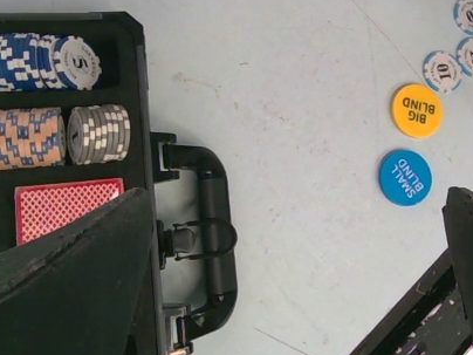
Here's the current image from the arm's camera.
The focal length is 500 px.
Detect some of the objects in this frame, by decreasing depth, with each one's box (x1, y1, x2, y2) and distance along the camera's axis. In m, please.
white poker chip: [423, 50, 464, 94]; 0.481 m
yellow round button: [392, 84, 443, 138]; 0.464 m
blue round button: [379, 150, 432, 206]; 0.450 m
white poker chip: [53, 36, 102, 90]; 0.351 m

